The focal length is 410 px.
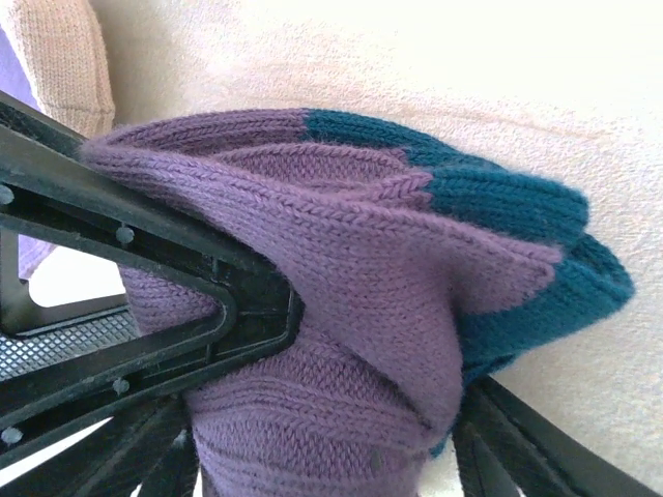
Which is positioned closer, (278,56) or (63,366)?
(63,366)

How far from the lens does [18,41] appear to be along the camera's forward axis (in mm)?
119

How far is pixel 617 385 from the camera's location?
0.262ft

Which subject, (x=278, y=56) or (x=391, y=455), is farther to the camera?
(x=278, y=56)

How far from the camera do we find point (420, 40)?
0.087 m

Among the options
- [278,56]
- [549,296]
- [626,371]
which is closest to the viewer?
[549,296]

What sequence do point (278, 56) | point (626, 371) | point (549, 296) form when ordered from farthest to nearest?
1. point (278, 56)
2. point (626, 371)
3. point (549, 296)

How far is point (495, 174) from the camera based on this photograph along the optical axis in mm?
56

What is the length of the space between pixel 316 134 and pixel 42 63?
4.02 inches

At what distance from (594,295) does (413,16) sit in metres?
0.067

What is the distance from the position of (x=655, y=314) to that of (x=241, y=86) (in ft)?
0.360

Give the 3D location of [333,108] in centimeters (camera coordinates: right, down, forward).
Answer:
(0.1, -3.4, 10.1)

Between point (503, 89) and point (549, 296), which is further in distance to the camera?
point (503, 89)

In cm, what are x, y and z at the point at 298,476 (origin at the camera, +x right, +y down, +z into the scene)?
(-0.5, 3.5, 6.2)

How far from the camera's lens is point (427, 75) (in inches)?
3.46

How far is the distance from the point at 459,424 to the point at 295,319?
0.135ft

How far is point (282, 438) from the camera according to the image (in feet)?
0.208

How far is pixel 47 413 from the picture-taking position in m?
0.064

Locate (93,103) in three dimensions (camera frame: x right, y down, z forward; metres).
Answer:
(-0.073, -0.045, 0.126)

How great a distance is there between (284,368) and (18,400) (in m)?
0.041

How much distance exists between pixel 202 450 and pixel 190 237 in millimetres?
43

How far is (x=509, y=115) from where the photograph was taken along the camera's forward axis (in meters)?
0.081

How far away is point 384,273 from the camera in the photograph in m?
0.055
